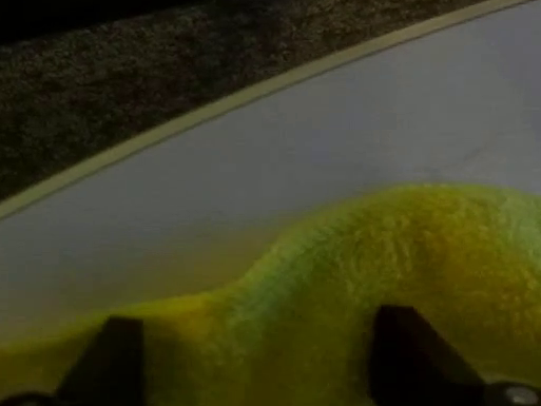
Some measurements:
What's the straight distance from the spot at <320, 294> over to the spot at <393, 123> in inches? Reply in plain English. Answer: The spot at <320, 294> and the spot at <393, 123> sit about 1.6 inches from each other.
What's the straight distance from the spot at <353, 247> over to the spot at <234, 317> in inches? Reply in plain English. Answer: The spot at <353, 247> and the spot at <234, 317> sit about 1.2 inches from each other.
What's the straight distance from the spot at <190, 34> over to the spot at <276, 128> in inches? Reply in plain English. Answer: The spot at <190, 34> and the spot at <276, 128> sit about 28.5 inches from each other.
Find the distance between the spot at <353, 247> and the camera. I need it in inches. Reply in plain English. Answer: The photo places the spot at <353, 247> at a depth of 6.5 inches.
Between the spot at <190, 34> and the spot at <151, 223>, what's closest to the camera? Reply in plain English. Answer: Comparing the spot at <190, 34> and the spot at <151, 223>, the smaller distance from the camera belongs to the spot at <151, 223>.
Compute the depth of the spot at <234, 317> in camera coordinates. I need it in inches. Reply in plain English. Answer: In this image, the depth of the spot at <234, 317> is roughly 6.0 inches.
